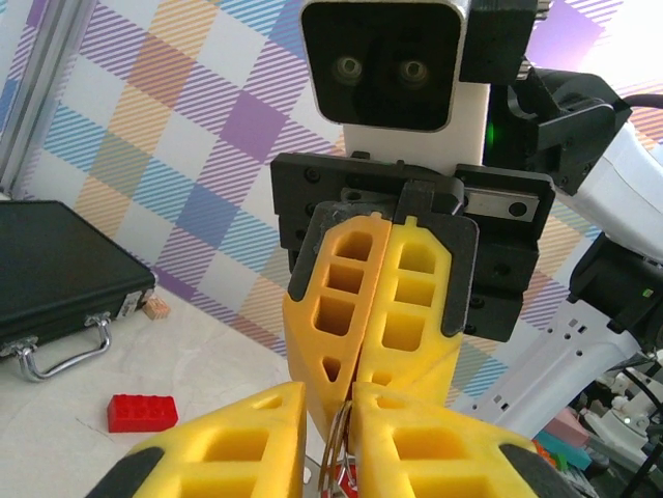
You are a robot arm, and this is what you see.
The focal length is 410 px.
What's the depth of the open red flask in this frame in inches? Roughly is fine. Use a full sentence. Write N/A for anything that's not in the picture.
N/A

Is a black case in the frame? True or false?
True

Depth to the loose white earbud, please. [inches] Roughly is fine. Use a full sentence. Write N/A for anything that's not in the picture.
N/A

